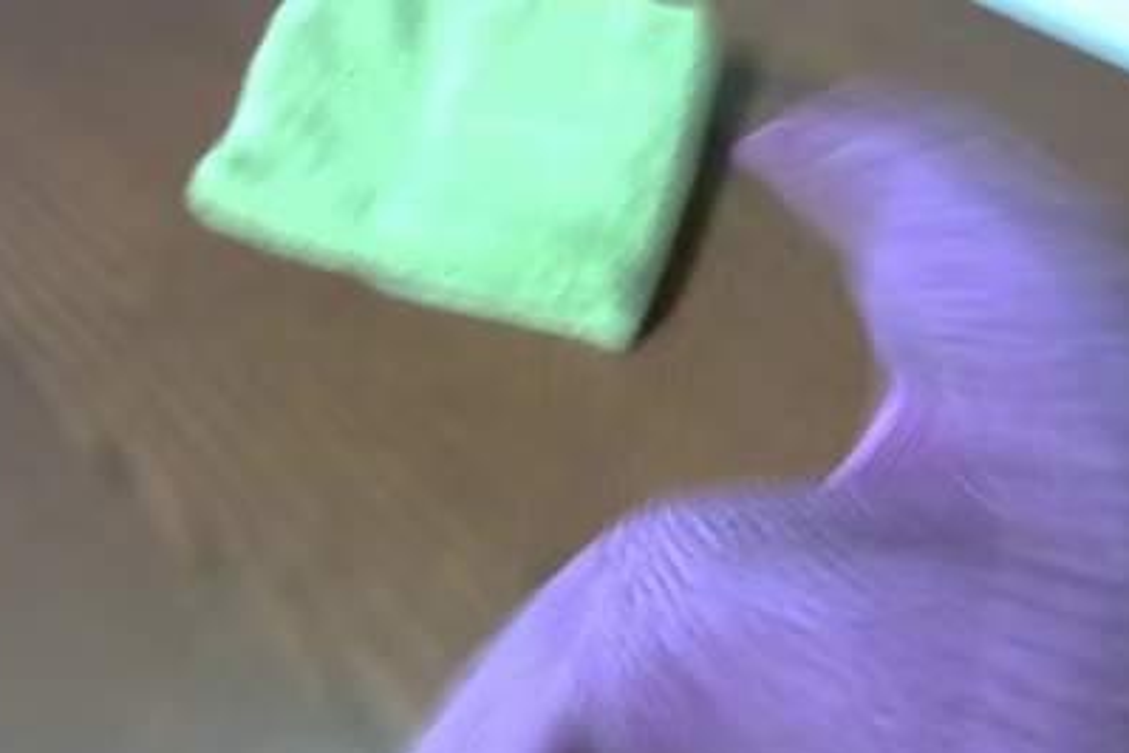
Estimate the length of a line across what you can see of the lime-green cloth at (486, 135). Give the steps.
Physical size ~ 15.8 cm
Endpoints: (246, 75), (686, 185)
Size in pixels = sqrt((686 - 246)**2 + (185 - 75)**2) = 454 px
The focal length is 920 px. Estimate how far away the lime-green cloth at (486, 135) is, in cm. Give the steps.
Distance from the camera = focal length * physical size / size in pixels = 920 * 15.8 / 454 = 32.0 cm
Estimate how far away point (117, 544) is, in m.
0.317
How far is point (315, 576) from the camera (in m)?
0.301
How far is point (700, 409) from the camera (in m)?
0.302
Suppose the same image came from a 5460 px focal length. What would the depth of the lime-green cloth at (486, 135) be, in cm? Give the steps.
Distance from the camera = focal length * physical size / size in pixels = 5460 * 15.8 / 454 = 190.0 cm
